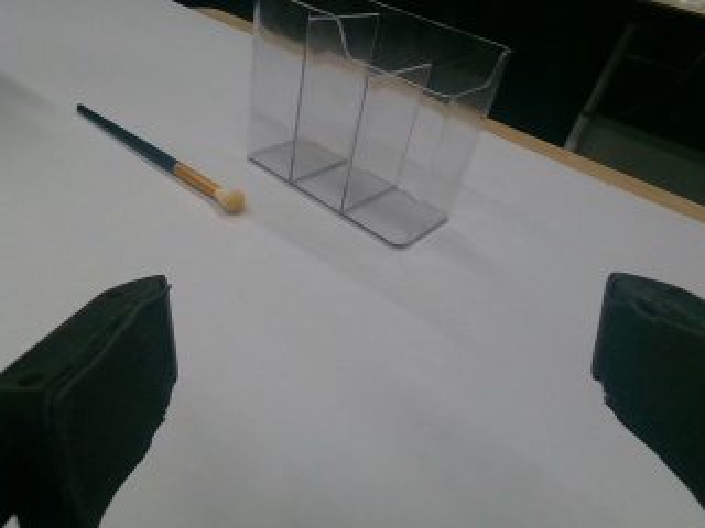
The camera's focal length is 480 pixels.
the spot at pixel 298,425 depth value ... 167 mm
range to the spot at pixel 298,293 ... 219 mm
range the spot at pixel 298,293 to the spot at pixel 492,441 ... 101 mm
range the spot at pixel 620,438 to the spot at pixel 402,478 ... 94 mm
